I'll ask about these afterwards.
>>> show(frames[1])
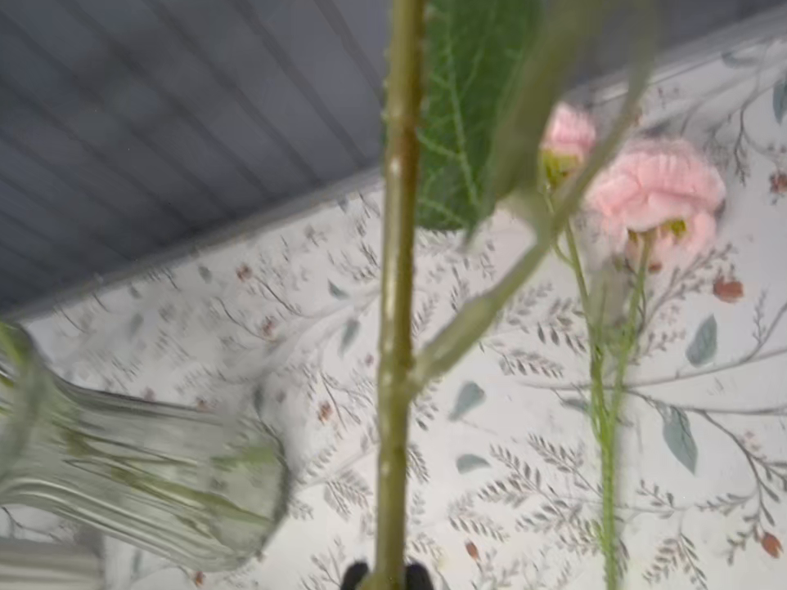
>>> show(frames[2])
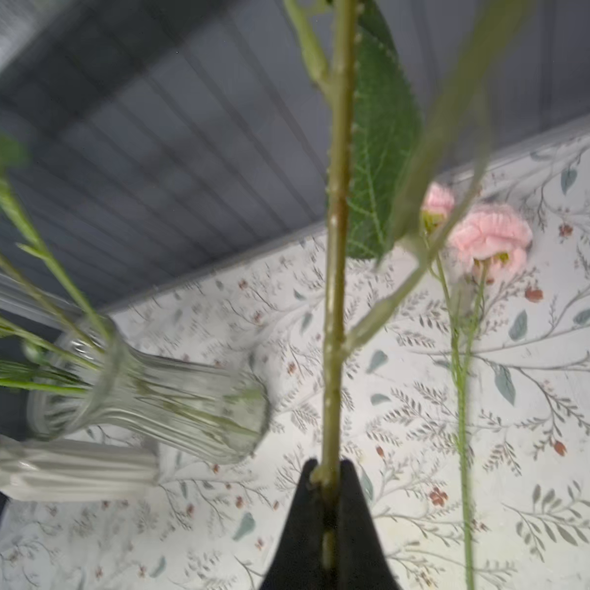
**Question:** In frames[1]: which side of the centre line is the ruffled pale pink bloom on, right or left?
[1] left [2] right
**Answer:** [2] right

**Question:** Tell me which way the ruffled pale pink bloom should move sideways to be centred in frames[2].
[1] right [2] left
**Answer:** [2] left

